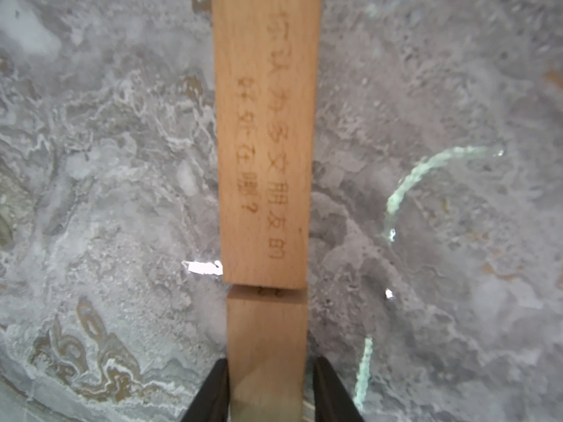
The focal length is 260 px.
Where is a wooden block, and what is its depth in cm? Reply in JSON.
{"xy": [264, 28], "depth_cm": 5.8}
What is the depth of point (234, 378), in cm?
8.4
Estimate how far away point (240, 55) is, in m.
0.061
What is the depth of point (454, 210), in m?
0.076
